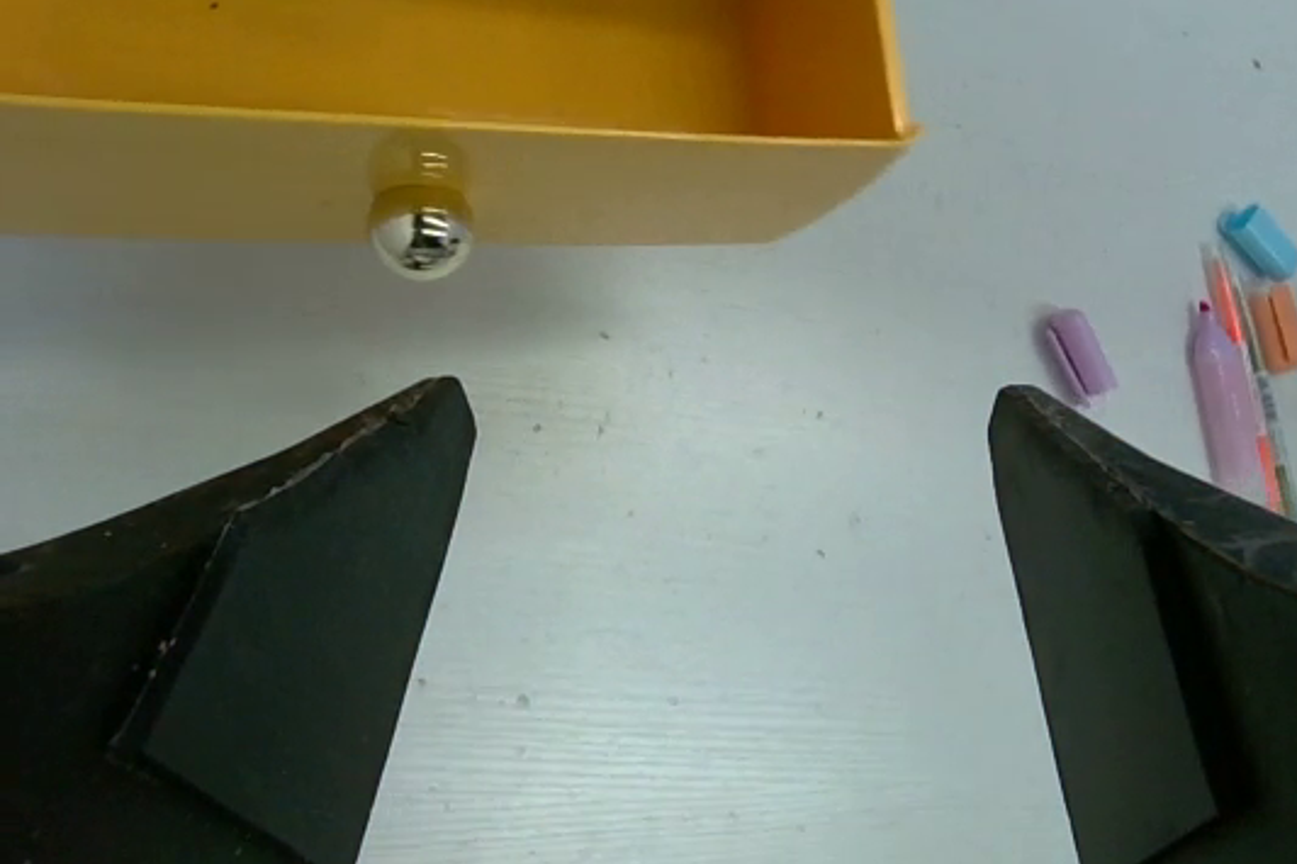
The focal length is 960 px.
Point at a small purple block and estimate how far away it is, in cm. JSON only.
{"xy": [1074, 346], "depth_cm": 43.4}
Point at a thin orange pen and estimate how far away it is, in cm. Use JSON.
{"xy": [1220, 281], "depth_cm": 49.8}
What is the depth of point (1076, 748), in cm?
11.0
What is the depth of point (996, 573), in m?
0.413
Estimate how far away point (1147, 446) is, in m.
0.460
